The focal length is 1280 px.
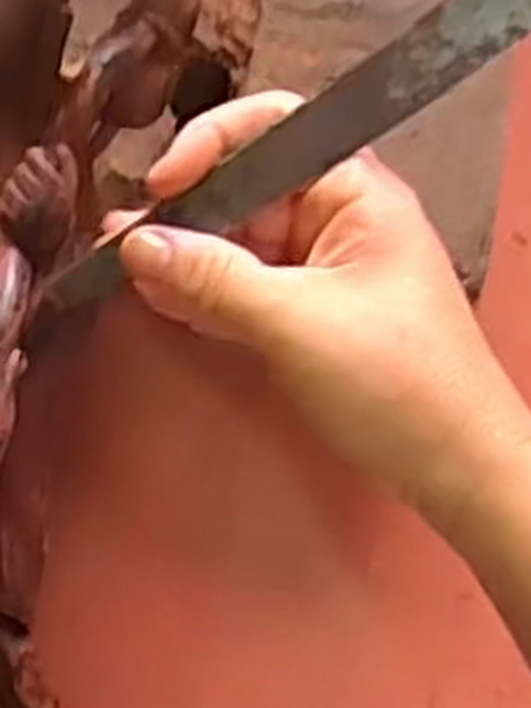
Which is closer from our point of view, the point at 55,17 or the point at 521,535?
the point at 521,535

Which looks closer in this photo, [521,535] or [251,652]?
[521,535]

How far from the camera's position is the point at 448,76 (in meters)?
0.342

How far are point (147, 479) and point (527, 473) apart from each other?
241mm

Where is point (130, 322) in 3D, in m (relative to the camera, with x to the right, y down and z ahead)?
(-0.057, -0.013, 0.538)

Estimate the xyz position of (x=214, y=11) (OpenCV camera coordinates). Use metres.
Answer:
(-0.019, -0.129, 0.481)

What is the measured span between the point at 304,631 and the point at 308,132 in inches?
10.10

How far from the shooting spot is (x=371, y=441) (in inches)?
13.34

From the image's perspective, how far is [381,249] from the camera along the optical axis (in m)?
0.345

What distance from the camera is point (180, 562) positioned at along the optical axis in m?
0.541

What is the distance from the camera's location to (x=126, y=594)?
53.9 cm

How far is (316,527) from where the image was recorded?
54.2cm

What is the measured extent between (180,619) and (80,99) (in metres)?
0.244

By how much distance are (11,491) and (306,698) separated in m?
0.180

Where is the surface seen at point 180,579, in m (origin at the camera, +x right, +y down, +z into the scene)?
(-0.036, 0.095, 0.541)

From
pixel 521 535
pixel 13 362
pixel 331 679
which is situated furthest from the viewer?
pixel 331 679

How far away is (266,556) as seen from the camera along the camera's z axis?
54.1 cm

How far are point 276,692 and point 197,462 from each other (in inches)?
3.93

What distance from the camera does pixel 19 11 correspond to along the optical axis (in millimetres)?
389

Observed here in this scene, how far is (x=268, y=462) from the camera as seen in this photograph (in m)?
0.542

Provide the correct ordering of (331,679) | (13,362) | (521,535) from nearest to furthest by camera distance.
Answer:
(521,535), (13,362), (331,679)

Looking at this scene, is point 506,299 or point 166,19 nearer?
point 166,19

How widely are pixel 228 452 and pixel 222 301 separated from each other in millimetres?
202
